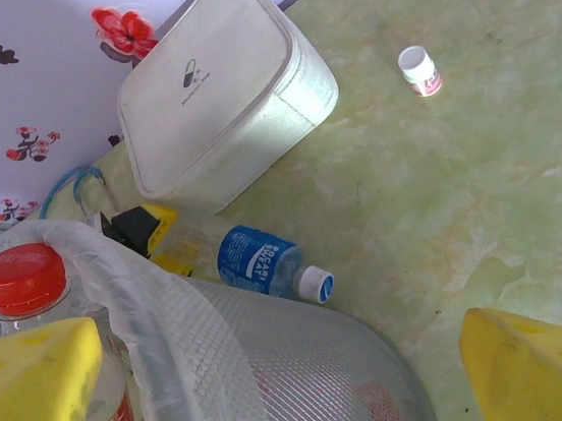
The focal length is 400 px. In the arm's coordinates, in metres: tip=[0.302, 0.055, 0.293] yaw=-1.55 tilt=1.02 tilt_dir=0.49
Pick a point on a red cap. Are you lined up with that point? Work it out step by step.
Red cap: pixel (22, 279)
Going straight down, the gripper lands at: (497, 345)
Gap right in the picture ≈ -0.119 m
Gap up in the picture ≈ 0.025 m
Picture right, in the arm's axes = (cos(yaw), sin(yaw)) = (cos(-1.55), sin(-1.55)) = (0.021, -1.000)
Picture up, in the arm's axes = (-sin(yaw), cos(yaw)) = (1.000, 0.021)
Move = gap right × picture right + gap up × picture up = -0.119 × (0.021, -1.000) + 0.025 × (1.000, 0.021) = (0.023, 0.120) m
New position = tip + move = (0.302, 0.055) + (0.023, 0.120) = (0.325, 0.175) m
Distance to move = √(0.023² + 0.120²) = 0.122 m
Lined up (within 0.02 m)? 0.122 ≥ 0.02, so no
